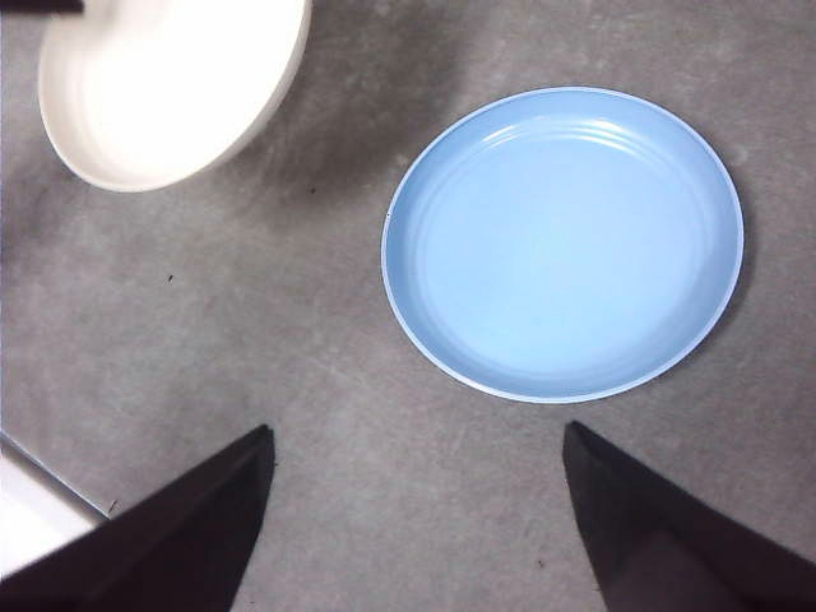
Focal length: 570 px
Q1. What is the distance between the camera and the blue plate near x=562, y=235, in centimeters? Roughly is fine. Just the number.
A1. 35

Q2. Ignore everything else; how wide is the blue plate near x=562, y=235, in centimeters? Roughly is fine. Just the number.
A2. 20

